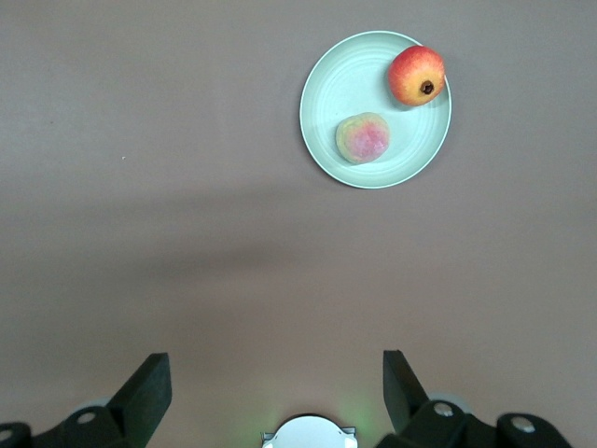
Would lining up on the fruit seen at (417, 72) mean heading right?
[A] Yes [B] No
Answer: [A] Yes
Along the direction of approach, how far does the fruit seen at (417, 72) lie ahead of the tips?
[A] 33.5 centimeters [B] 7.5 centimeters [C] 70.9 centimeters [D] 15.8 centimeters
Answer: [A] 33.5 centimeters
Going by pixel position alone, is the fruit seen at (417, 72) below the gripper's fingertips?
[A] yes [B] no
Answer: [B] no
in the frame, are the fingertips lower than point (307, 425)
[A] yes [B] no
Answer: [B] no
